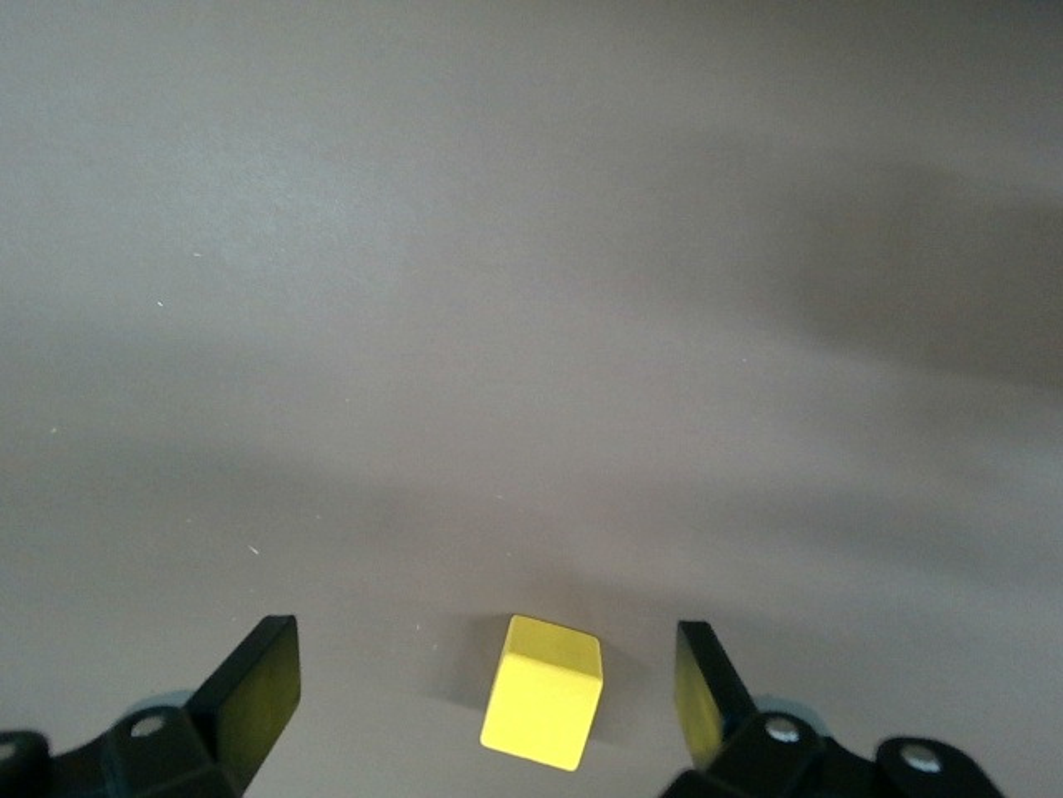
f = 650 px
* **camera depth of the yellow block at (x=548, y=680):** 0.304 m
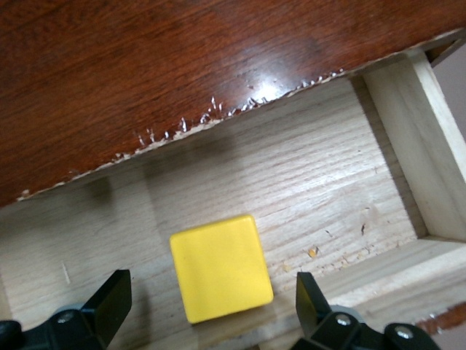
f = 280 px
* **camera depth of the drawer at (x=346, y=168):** 0.211 m
